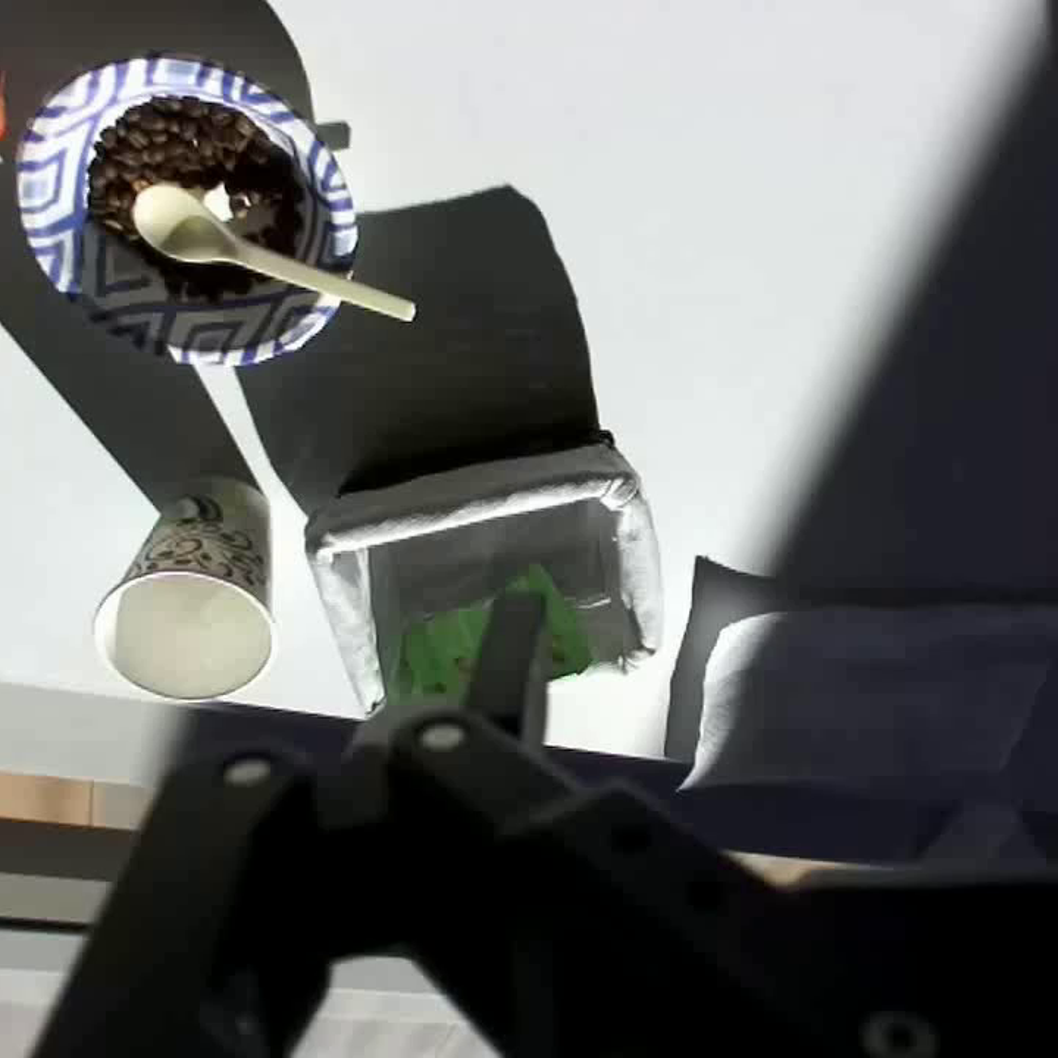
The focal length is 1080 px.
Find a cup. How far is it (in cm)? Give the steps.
Position in the image: (182, 619)
Endpoints: (177, 500), (187, 700)
Size in pixels = √((187 − 177)² + (700 − 500)²) = 200 px
Real size ≈ 10.7 cm
Distance from the camera = focal length × real size ÷ size in pixels = 1080 × 10.7 ÷ 200 = 57.8 cm
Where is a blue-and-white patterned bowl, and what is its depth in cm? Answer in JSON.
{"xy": [234, 332], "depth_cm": 54.4}
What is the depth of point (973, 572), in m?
0.757
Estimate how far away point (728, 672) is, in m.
0.764
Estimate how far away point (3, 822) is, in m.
0.744
